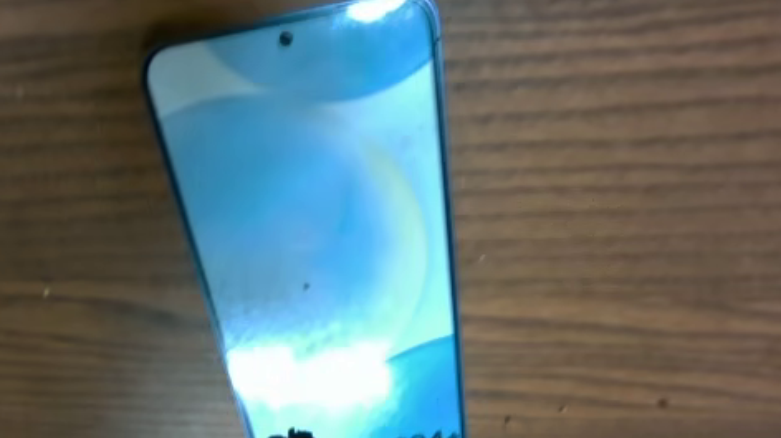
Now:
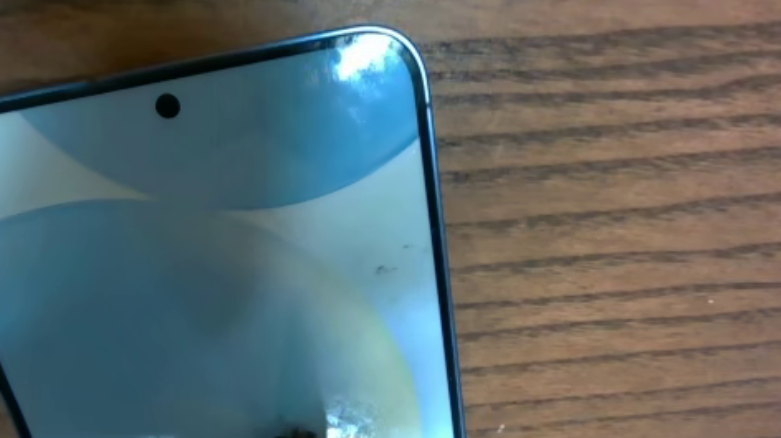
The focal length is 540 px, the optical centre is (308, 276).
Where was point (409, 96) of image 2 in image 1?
[426, 33]
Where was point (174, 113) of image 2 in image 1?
[289, 42]
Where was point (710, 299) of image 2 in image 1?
[627, 176]
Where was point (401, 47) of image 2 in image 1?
[422, 2]
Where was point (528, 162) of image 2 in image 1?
[504, 77]
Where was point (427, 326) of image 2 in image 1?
[433, 179]
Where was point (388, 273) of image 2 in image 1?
[408, 145]
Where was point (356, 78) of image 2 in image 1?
[395, 22]
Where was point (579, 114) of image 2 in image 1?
[539, 46]
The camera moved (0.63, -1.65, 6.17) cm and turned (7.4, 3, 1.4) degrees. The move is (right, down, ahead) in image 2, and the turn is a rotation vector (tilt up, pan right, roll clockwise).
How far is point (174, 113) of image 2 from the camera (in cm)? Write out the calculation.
Same point in image 1: (289, 42)
Lens distortion: small
Corrected for the turn = (289, 42) rotated by (-7.4, -3, -1.4) degrees = (257, 121)
Parallax in x = 257 - 174 = 83 px
Pixels from centre = 257 - 308 = -51 px
Depth = (focal length · move right - pixels from centre · move ahead) / parallax = (540 · 0.63 - (-51) · 6.17) / 83 = (340.2 - (-314.67)) / 83 = 654.87 / 83 = 7.9 cm
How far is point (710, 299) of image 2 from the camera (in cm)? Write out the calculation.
Same point in image 1: (627, 176)
Lens distortion: small
Corrected for the turn = (627, 176) rotated by (-7.4, -3, -1.4) degrees = (584, 242)
Parallax in x = 584 - 710 = -126 px
Pixels from centre = 584 - 308 = 276 px
Depth = (focal length · move right - pixels from centre · move ahead) / parallax = (540 · 0.63 - 276 · 6.17) / (-126) = (340.2 - 1702.92) / (-126) = -1362.72 / (-126) = 10.8 cm
